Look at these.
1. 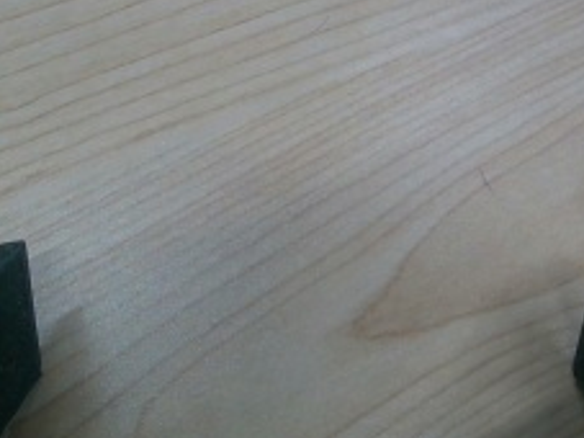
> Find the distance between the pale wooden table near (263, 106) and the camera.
Approximately 125 mm
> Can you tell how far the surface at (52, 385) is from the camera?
Approximately 95 mm
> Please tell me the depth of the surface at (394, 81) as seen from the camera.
Approximately 130 mm
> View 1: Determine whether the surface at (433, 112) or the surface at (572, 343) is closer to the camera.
The surface at (572, 343)
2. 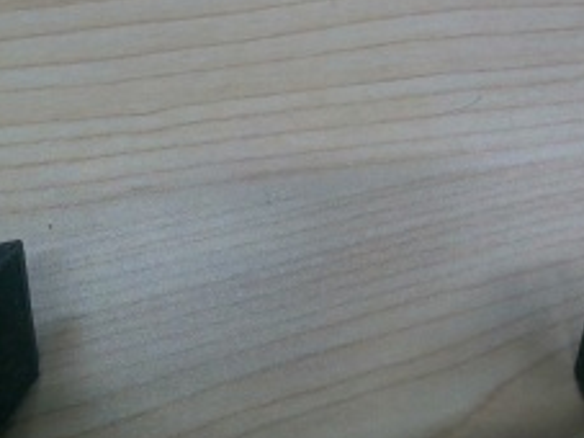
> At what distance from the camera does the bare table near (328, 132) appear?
Approximately 123 mm
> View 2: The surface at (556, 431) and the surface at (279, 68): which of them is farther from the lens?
The surface at (279, 68)
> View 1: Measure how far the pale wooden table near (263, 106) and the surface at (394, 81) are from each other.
Approximately 31 mm
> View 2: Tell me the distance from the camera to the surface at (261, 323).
Approximately 103 mm
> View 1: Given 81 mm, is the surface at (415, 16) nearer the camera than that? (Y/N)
N
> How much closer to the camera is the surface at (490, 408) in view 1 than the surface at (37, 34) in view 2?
33 mm
